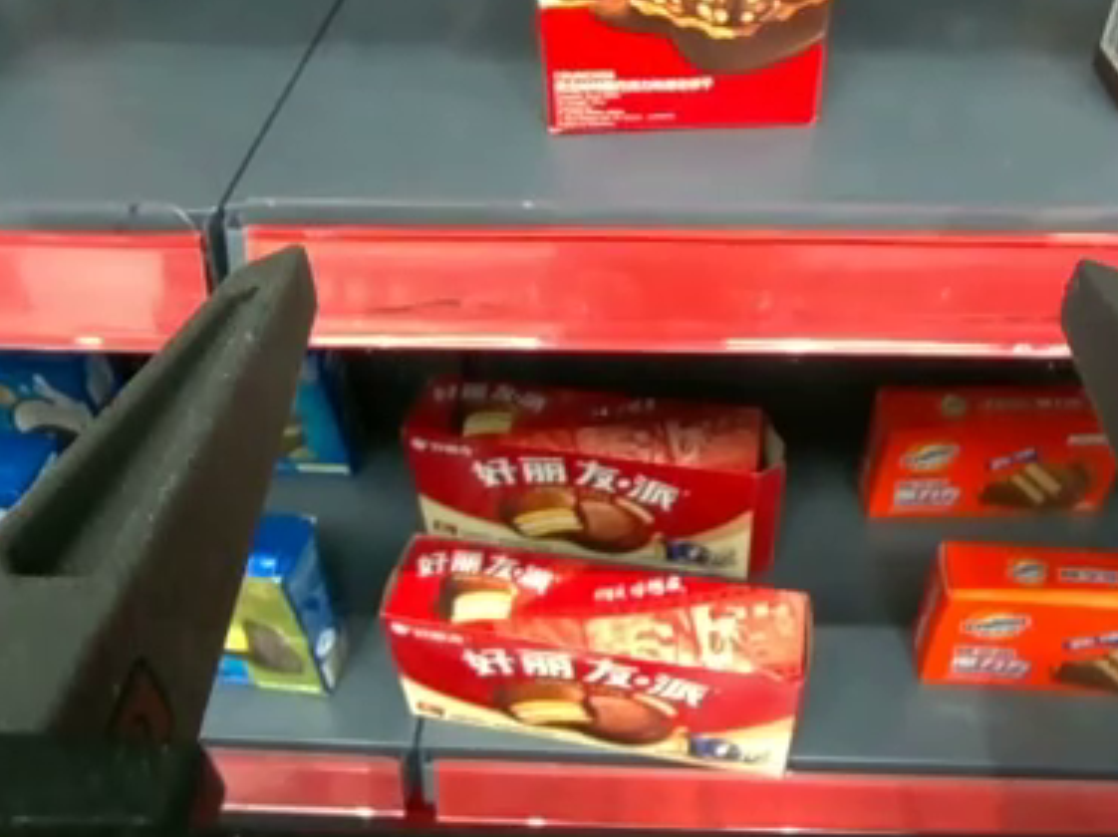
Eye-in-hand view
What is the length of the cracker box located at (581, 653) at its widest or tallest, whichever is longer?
around 241 mm

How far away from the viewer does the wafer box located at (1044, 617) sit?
around 589 mm

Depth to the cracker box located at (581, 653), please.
around 550 mm

